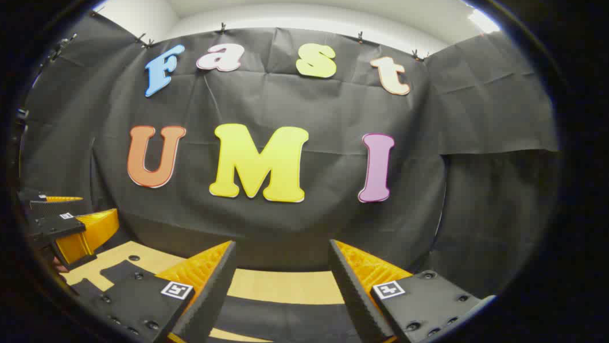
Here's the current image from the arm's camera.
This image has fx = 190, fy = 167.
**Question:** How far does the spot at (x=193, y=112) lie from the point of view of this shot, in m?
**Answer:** 0.621 m

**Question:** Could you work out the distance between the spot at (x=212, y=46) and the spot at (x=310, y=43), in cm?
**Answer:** 51.9 cm

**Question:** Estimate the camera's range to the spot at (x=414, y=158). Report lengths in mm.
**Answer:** 762 mm

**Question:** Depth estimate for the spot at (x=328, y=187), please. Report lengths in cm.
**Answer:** 68.6 cm

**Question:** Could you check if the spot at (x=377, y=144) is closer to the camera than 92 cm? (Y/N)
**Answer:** Y

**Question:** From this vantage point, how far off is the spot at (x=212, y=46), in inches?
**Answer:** 25.7 in

